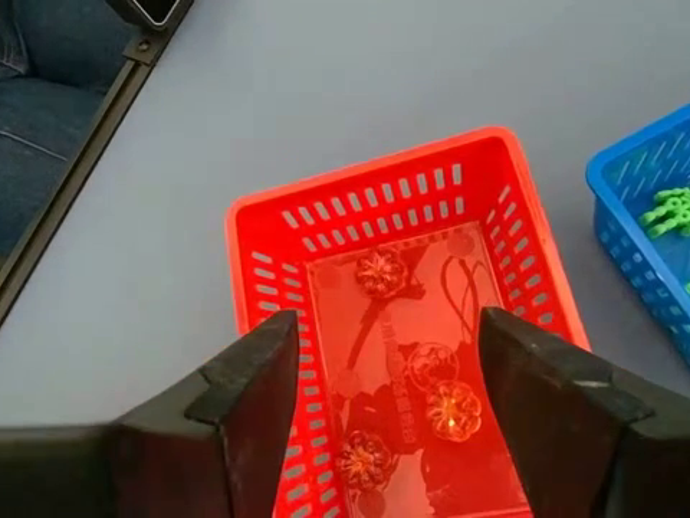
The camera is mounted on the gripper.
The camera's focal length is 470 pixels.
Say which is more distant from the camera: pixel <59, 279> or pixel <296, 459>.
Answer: Pixel <59, 279>.
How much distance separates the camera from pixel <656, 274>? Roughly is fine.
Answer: About 15 cm.
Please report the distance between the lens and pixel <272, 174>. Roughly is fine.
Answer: About 25 cm.
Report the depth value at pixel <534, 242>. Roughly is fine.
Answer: About 16 cm.
